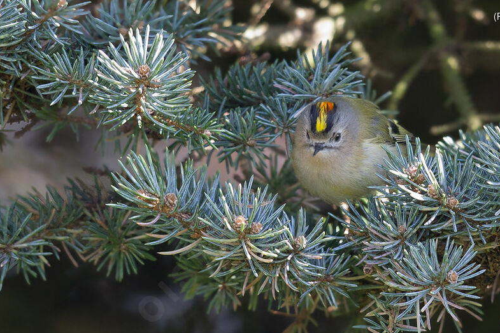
[request] is the goldcrest at pixel (342, 147) further away than 6 inches from cam
1. No
2. Yes
[reply] 2.
[request] What's the camera depth reading for pixel (65, 316)?
1. 19.0 inches
2. 8.9 inches
3. 4.2 inches
[reply] 1.
[request] For this image, determine the depth of pixel (279, 92).
1. 22.5 inches
2. 6.0 inches
3. 14.4 inches
4. 9.3 inches
[reply] 3.
[request] Camera distance of pixel (253, 195)?
1. 21.0 inches
2. 11.9 inches
[reply] 2.
[request] What's the camera's distance to pixel (295, 16)?
1. 49.8 inches
2. 12.1 inches
3. 19.4 inches
4. 31.1 inches
[reply] 3.
